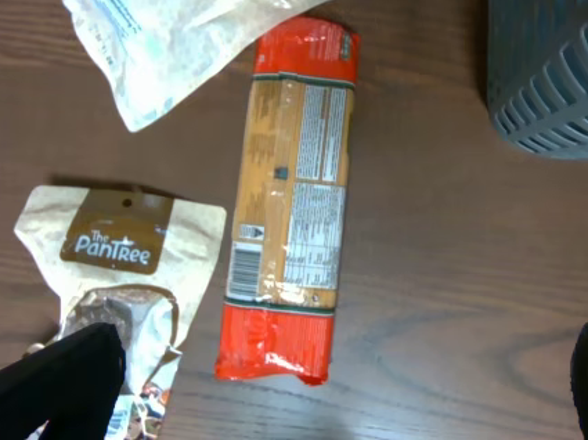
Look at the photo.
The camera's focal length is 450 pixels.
Input: Answer up or down. In the frame, which way is the white pouch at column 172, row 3 from the packet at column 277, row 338?
Output: Up.
Input: Gripper stays still; the packet moves. Left or right in the image to align?
Output: Right.
Input: Which way along the image's horizontal axis does the white pouch need to go to meet the packet? Reply with left or right.
Output: Right.
Input: moving the gripper 8cm forward: do the fingertips end up short of the packet? (yes/no)
Output: Yes.
Input: Does the gripper overshoot the white pouch with its fingertips when it advances 10cm in its pointing direction? (yes/no)
Output: No.
